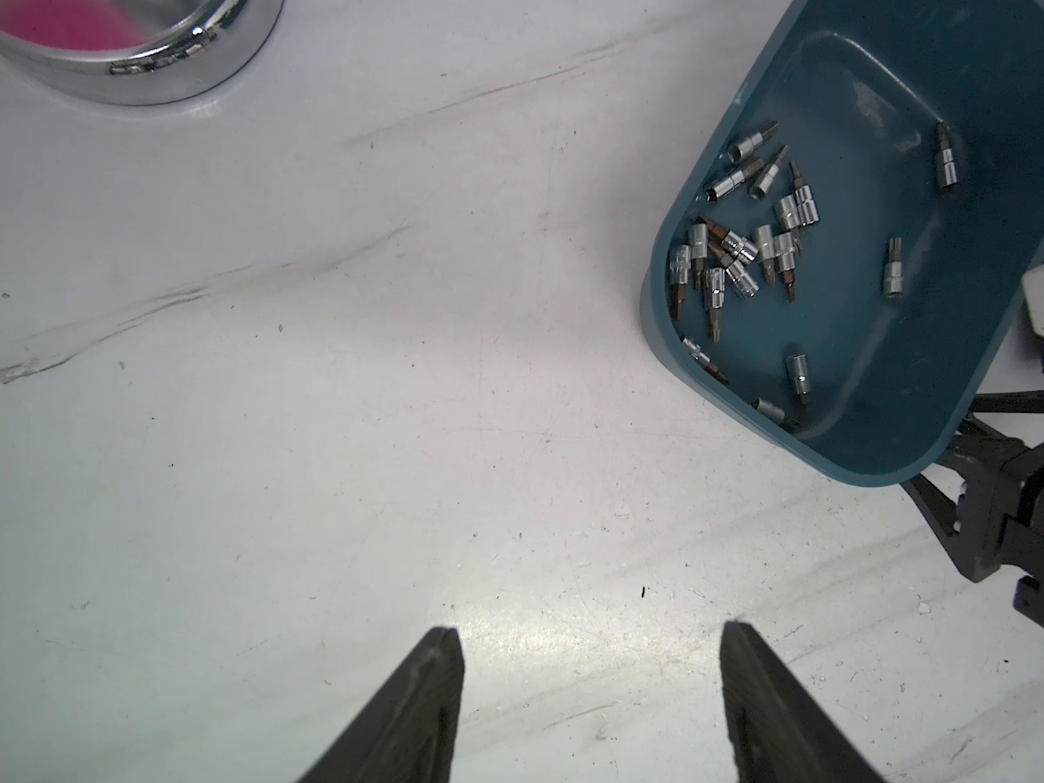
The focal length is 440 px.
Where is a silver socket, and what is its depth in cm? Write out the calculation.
Location: (746, 145)
Opposite edges: (729, 157), (777, 122)
Apparent size = sqrt((777 - 729)^2 + (157 - 122)^2) = 59 px
Real size: about 3.4 cm
Distance = focal length * real size / apparent size = 440 * 3.4 / 59 = 25.4 cm
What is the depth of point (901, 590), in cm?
27.6
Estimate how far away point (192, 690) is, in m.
0.213
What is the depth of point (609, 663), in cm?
24.6
